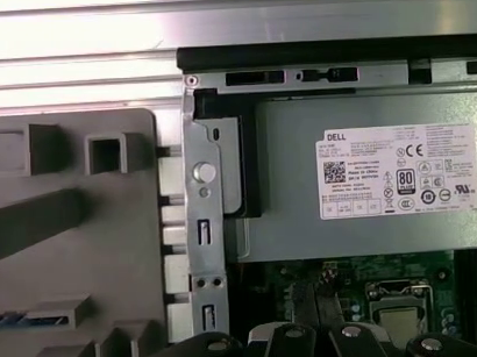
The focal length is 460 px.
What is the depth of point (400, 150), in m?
0.22
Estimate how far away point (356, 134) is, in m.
0.22
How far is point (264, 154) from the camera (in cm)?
21.9
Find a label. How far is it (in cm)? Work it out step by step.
Location: (408, 168)
Opposite edges: (317, 175), (476, 165)
Size in the image = √((476 − 317)² + (175 − 165)²) = 159 px
Physical size ≈ 7.7 cm
Distance = focal length × physical size / size in the image = 460 × 7.7 / 159 = 22.3 cm
